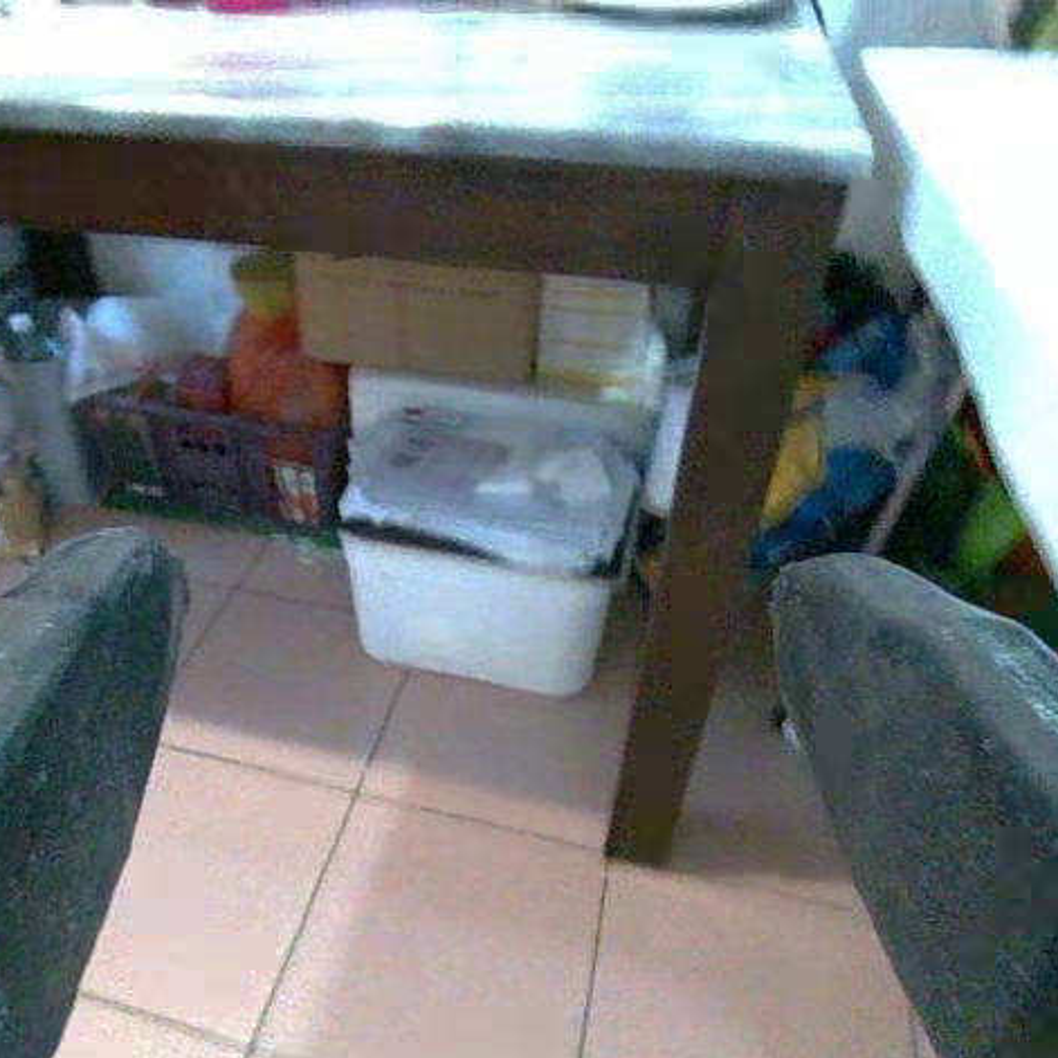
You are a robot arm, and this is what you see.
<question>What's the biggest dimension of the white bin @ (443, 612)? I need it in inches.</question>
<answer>Approximately 11.0 in.</answer>
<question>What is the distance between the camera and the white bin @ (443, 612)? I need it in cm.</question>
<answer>Approximately 102.6 cm.</answer>
